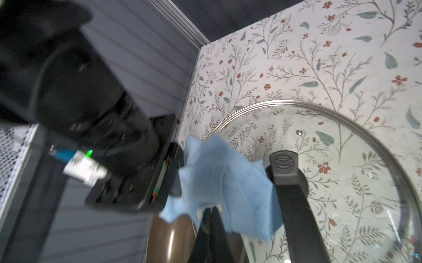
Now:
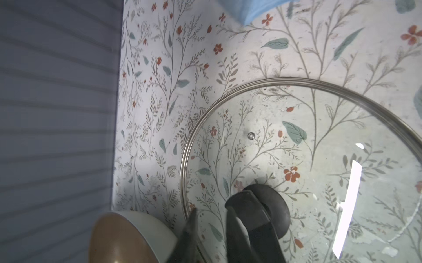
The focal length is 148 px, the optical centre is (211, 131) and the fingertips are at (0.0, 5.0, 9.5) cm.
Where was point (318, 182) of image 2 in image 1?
[345, 172]
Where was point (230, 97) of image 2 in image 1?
[275, 116]
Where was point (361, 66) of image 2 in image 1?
[368, 97]
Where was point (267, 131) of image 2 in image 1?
[304, 138]
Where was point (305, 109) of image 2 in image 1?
[332, 123]
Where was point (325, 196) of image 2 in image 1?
[351, 183]
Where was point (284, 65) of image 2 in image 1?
[315, 96]
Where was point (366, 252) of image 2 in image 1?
[389, 225]
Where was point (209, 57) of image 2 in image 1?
[260, 91]
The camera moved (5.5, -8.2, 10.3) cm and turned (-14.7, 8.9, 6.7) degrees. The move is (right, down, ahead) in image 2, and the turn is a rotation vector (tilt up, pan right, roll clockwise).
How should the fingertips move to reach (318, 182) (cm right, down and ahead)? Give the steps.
Same point in image 1: (345, 172)
Lens distortion: small
Without the rotation = (345, 172) rotated by (14.7, -8.9, -6.7) degrees = (307, 118)
Shift in y = 118 - 182 = -64 px
Pixels from centre = 118 - 131 = -13 px
Depth = (focal length × move down - pixels from centre × move ahead) / shift = (148 × (-8.2) - (-13) × 10.3) / (-64) = (-1213.6 - (-133.9)) / (-64) = -1079.7 / (-64) = 16.9 cm
Right of the camera ≈ 12.3 cm
Down from the camera ≈ 5.5 cm
From the fingertips = (right, down, depth) - fingertips = (12.3, 5.5, 16.9) - (0.0, 5.0, 9.5) = (12.3, 0.5, 7.4) cm
Would closing now pinch that exact spot? no
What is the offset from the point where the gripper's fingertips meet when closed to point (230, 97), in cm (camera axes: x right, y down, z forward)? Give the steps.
Same point in image 1: (275, 116)
Lens distortion: small
Without the rotation = (275, 116) rotated by (14.7, -8.9, -6.7) degrees = (248, 71)
Shift in y = 71 - 97 = -26 px
Pixels from centre = 71 - 131 = -60 px
Depth = (focal length × move down - pixels from centre × move ahead) / shift = (148 × (-8.2) - (-60) × 10.3) / (-26) = (-1213.6 - (-618)) / (-26) = -595.6 / (-26) = 22.9 cm
Right of the camera ≈ 2.9 cm
Down from the camera ≈ -4.8 cm
From the fingertips = (right, down, depth) - fingertips = (2.9, -4.8, 22.9) - (0.0, 5.0, 9.5) = (2.9, -9.8, 13.4) cm
Would closing now pinch that exact spot? no
